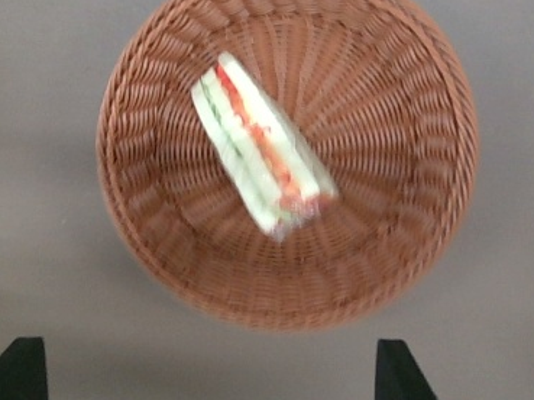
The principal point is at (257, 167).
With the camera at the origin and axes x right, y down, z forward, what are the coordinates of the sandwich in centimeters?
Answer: 1.8, 1.2, 36.8
